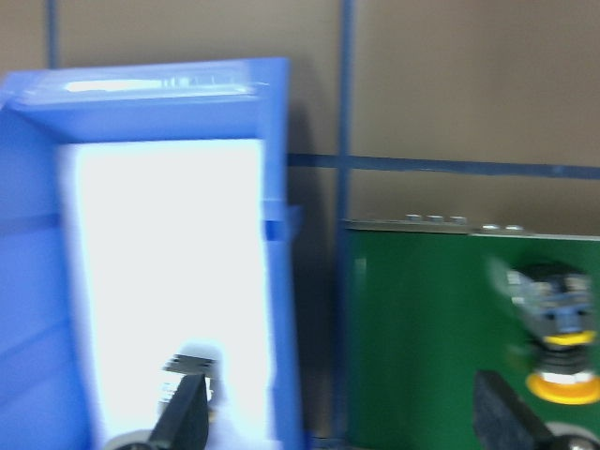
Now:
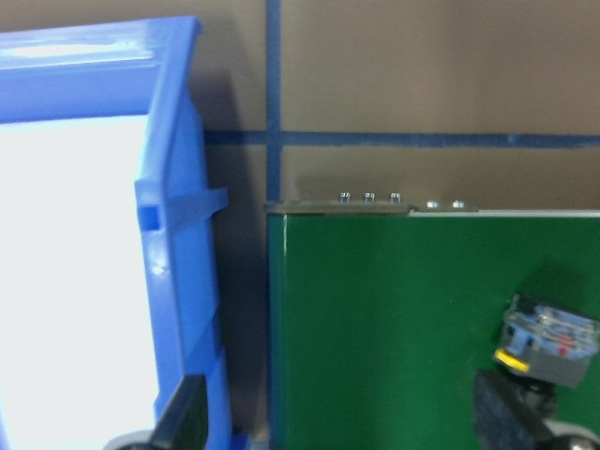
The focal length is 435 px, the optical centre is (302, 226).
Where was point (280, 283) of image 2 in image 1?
[357, 291]
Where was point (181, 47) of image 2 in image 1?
[281, 85]
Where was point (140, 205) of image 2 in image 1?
[264, 219]
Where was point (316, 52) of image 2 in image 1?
[384, 88]
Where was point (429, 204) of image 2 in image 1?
[486, 227]
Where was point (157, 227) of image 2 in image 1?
[274, 238]
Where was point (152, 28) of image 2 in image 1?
[253, 67]
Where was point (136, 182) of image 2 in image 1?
[262, 200]
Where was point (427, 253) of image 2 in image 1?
[489, 269]
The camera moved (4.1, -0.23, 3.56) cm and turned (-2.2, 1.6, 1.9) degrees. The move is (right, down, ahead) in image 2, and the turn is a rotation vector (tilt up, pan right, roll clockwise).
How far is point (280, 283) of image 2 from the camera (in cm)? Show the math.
In image 1: (357, 291)
Lens distortion: small
With the camera's turn undone = (357, 291) rotated by (2.2, -1.6, -1.9) degrees = (346, 272)
Disparity in x = 346 - 280 = 66 px
Pixels from centre = 346 - 302 = 44 px
Depth = (focal length * move right - pixels from centre * move ahead) / disparity = (435 * 4.1 - 44 * 3.56) / 66 = (1783.5 - 156.64) / 66 = 1626.86 / 66 = 24.6 cm
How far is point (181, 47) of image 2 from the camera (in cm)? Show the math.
In image 1: (281, 85)
Lens distortion: small
With the camera's turn undone = (281, 85) rotated by (2.2, -1.6, -1.9) degrees = (263, 67)
Disparity in x = 263 - 181 = 82 px
Pixels from centre = 263 - 302 = -39 px
Depth = (focal length * move right - pixels from centre * move ahead) / disparity = (435 * 4.1 - (-39) * 3.56) / 82 = (1783.5 - (-138.84)) / 82 = 1922.34 / 82 = 23.4 cm
